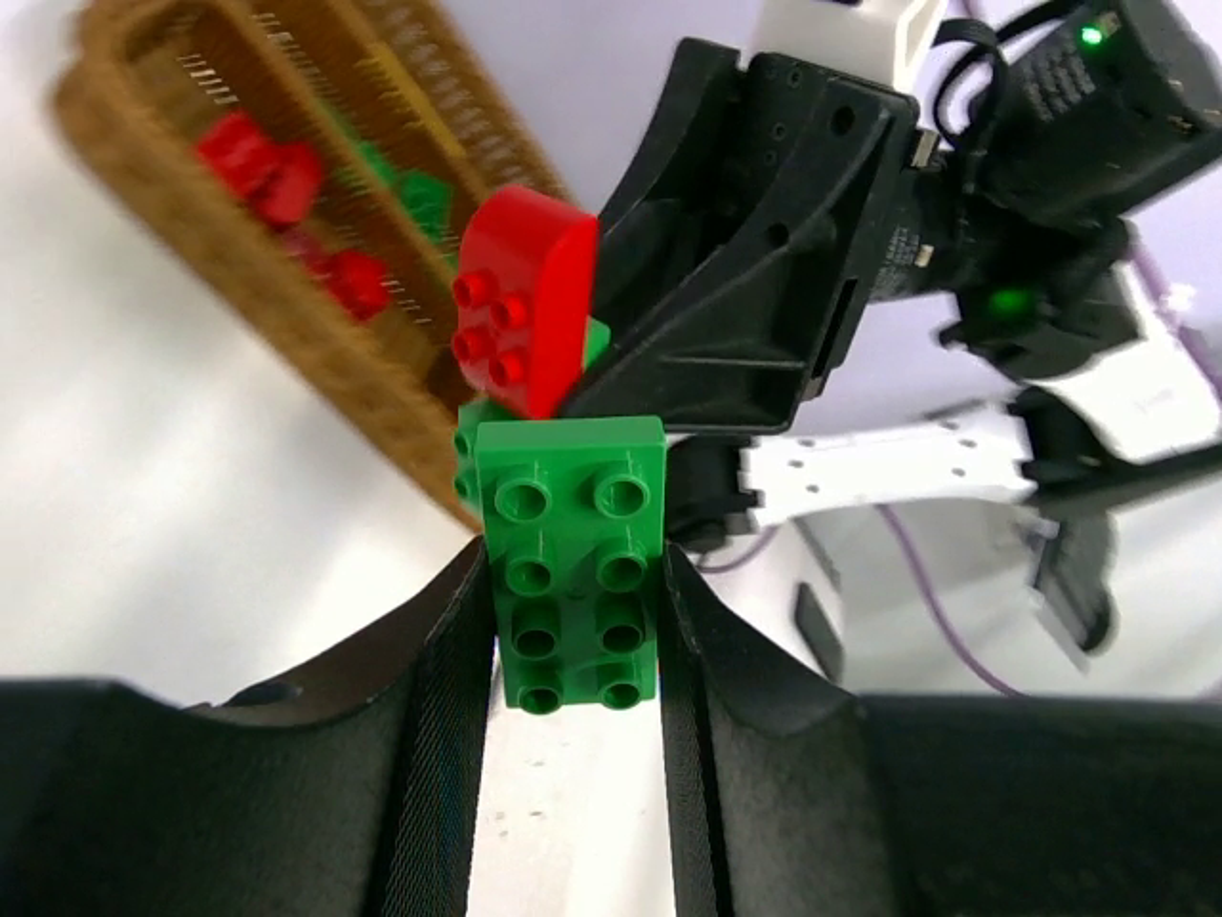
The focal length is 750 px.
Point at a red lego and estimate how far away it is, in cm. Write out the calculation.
Location: (524, 287)
Edge pixels: (507, 405), (535, 191)
Size in the image = sqrt((535 - 507)^2 + (405 - 191)^2) = 216 px
Actual size ≈ 5.6 cm
Depth = focal length * actual size / size in the image = 750 * 5.6 / 216 = 19.4 cm
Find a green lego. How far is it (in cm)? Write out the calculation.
Location: (569, 488)
Edge pixels: (494, 569), (660, 562)
Size in the image = sqrt((660 - 494)^2 + (569 - 562)^2) = 166 px
Actual size ≈ 2.9 cm
Depth = focal length * actual size / size in the image = 750 * 2.9 / 166 = 13.1 cm
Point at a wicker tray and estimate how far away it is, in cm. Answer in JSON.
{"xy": [159, 71], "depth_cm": 40.0}
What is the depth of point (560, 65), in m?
0.662
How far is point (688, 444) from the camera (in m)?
0.565
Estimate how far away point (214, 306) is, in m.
0.406
